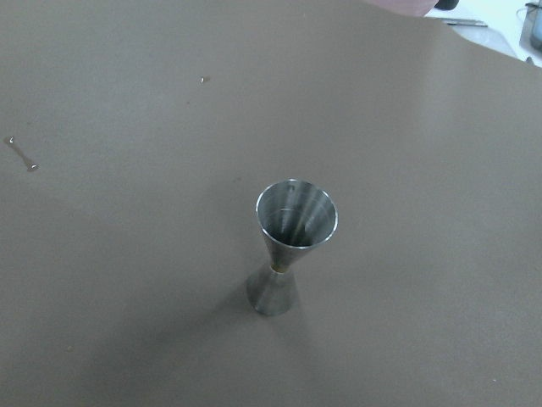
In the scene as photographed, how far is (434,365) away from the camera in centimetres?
30.1

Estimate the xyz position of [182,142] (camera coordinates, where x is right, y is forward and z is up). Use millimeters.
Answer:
(-89, 395, 63)

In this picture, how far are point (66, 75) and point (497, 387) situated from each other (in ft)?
1.65

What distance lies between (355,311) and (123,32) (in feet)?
1.38

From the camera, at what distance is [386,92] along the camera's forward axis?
477 millimetres

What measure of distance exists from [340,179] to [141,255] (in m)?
0.20

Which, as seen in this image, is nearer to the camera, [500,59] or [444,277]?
[444,277]

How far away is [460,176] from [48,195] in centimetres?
40.0

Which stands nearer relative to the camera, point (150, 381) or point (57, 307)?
point (150, 381)

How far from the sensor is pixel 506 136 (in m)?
0.46

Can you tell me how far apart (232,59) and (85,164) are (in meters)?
0.22

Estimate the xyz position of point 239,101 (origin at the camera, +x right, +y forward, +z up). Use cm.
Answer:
(-3.6, 43.8, 11.6)

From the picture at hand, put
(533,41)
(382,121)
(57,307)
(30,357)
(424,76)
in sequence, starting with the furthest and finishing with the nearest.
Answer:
(533,41)
(424,76)
(382,121)
(57,307)
(30,357)

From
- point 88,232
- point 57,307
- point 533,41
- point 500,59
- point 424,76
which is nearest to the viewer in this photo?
point 57,307

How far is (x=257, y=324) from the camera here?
11.91 inches

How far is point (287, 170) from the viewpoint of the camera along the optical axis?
39.1 centimetres

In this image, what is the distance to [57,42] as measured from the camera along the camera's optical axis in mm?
455

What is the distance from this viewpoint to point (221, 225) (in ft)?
1.14

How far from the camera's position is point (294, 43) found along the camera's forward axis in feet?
1.67

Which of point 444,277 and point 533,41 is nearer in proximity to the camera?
point 444,277

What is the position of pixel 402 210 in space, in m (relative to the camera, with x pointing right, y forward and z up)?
(0.127, 0.380, -0.005)

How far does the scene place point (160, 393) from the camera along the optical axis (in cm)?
26.9

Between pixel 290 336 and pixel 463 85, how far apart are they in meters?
0.40
